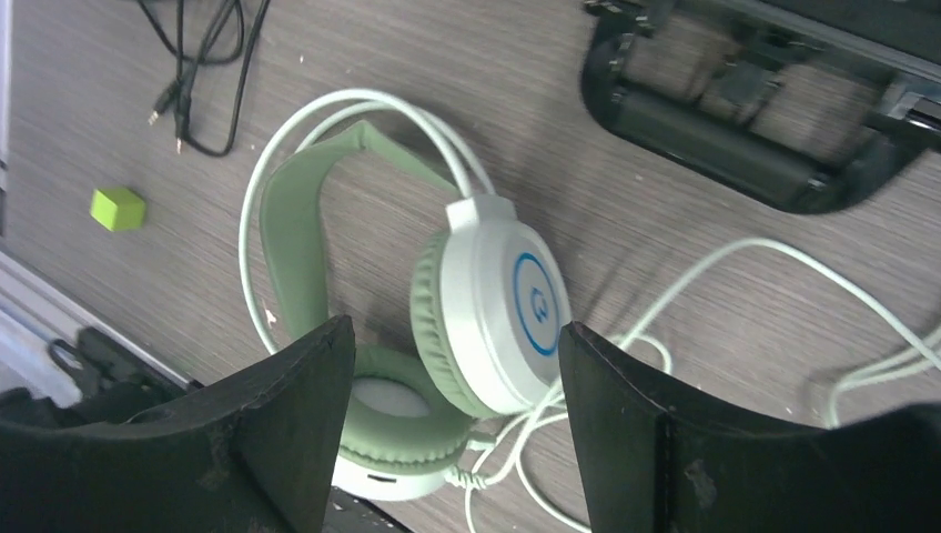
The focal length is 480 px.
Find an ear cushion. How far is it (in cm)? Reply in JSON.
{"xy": [433, 344], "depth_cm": 21.0}
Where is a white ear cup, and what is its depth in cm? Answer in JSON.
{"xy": [504, 297], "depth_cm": 20.5}
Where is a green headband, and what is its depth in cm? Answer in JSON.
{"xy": [289, 210], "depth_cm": 30.0}
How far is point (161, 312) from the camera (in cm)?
41.8
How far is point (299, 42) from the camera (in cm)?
31.1
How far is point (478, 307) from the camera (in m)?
0.202
